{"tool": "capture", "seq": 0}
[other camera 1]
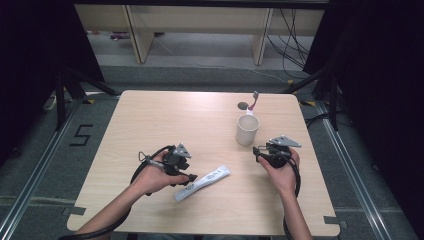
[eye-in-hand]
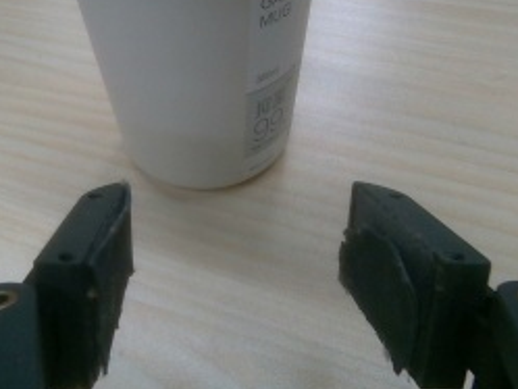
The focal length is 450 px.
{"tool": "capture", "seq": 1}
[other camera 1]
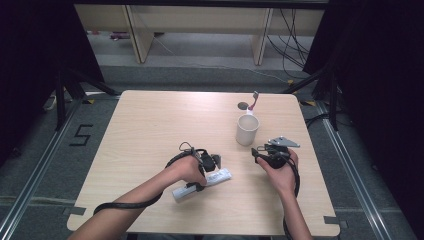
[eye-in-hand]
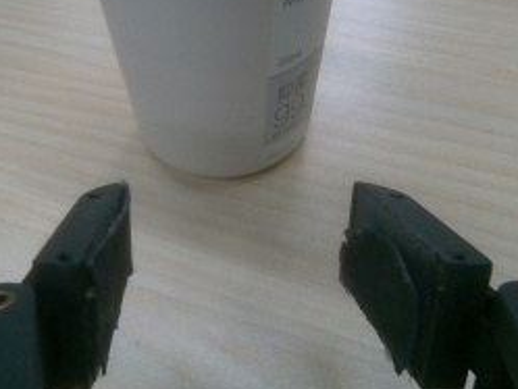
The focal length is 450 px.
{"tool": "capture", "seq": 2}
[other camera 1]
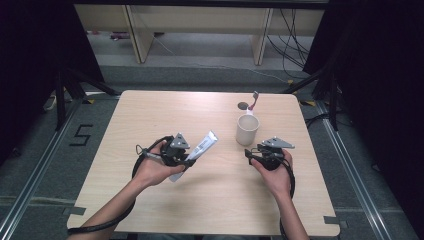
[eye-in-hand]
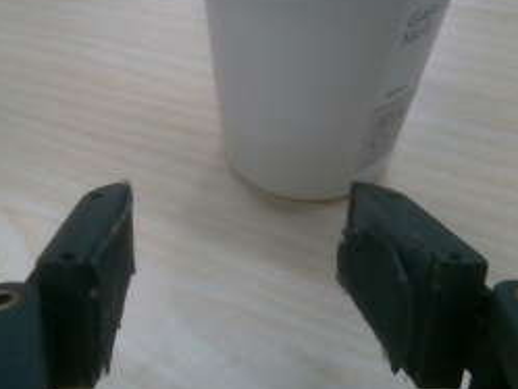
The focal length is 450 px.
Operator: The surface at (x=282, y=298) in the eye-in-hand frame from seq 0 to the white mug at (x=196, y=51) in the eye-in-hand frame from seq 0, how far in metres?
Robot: 0.082 m
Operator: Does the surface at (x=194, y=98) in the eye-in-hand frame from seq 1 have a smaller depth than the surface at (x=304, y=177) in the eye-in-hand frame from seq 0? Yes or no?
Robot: yes
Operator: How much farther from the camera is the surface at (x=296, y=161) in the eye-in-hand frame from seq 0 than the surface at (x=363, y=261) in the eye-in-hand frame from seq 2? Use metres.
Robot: 0.092 m
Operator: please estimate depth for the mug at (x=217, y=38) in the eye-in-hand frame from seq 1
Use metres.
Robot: 0.120 m
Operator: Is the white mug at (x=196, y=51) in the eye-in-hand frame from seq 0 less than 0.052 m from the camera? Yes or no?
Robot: no
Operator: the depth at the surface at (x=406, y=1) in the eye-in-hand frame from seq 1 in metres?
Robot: 0.248 m
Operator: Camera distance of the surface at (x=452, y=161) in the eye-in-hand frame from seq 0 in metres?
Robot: 0.189 m
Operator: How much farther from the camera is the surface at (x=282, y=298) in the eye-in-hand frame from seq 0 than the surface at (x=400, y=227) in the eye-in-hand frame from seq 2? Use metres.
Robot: 0.067 m
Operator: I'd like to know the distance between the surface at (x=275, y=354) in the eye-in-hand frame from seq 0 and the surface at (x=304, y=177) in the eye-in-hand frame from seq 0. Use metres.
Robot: 0.070 m
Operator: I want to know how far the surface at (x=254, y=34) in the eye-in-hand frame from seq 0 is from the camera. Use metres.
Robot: 0.123 m
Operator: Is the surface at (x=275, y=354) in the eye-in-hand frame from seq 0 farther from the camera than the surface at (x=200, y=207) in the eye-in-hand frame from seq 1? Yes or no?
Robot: no
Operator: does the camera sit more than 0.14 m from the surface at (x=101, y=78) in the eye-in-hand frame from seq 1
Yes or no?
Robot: yes
